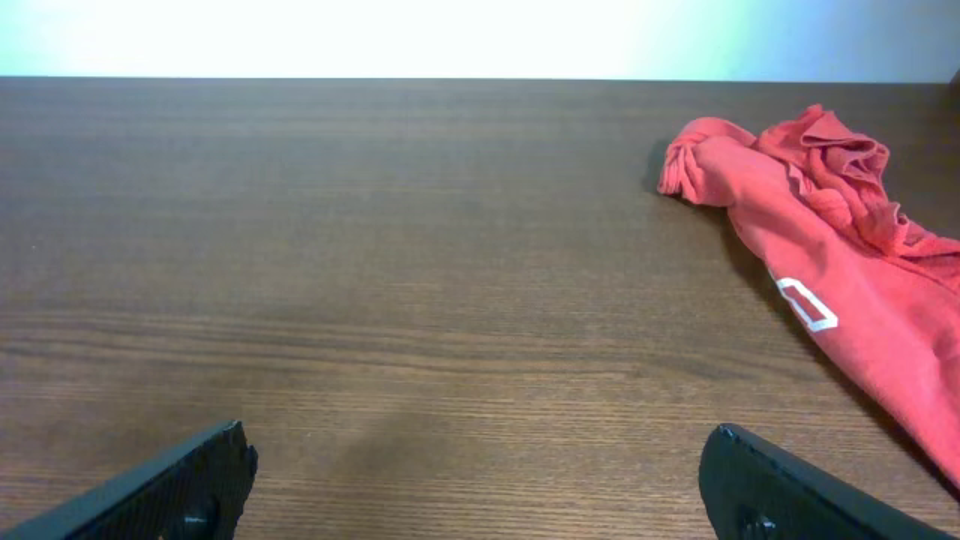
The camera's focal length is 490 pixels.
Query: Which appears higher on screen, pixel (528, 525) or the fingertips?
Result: the fingertips
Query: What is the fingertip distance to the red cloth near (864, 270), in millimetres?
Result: about 304 mm
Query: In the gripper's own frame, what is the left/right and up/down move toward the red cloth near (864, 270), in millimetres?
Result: right by 231 mm, down by 50 mm
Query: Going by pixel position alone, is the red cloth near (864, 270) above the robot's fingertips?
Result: yes
